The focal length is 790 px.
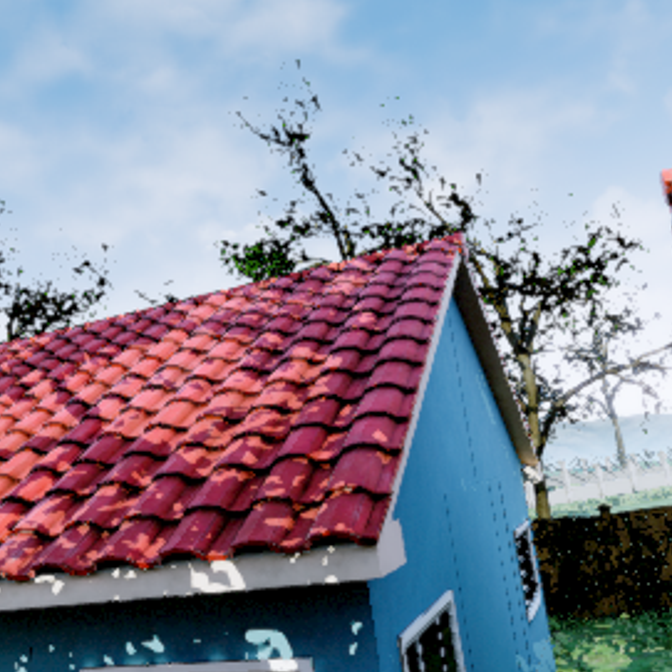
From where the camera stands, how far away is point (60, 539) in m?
5.85

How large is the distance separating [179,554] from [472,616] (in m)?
4.17

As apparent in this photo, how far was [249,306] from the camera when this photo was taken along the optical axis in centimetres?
1063

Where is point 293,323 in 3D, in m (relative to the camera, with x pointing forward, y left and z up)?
(9.21, 0.52, 0.12)

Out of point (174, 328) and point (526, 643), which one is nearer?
point (174, 328)

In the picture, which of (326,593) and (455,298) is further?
(455,298)

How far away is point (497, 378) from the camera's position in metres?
12.9

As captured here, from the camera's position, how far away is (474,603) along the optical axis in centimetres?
876

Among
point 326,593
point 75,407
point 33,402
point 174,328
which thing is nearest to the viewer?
point 326,593

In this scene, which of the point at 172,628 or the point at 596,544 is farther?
the point at 596,544

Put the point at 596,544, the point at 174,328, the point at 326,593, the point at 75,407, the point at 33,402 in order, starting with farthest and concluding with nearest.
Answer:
the point at 596,544
the point at 174,328
the point at 33,402
the point at 75,407
the point at 326,593

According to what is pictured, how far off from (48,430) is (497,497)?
21.5ft

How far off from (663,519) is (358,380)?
1403 cm

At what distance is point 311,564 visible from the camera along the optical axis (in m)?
4.99

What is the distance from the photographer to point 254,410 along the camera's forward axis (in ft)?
23.2

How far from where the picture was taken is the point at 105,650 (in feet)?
20.0

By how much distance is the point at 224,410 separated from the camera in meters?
7.24

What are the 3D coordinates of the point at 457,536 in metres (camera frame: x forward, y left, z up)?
(8.56, -1.28, -2.19)

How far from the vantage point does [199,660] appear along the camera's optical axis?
5.84 m

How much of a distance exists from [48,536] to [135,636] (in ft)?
3.44

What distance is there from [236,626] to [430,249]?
18.8ft

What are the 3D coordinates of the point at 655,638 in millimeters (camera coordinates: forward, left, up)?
(16188, -6426, -6179)

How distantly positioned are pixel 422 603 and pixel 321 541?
197 centimetres
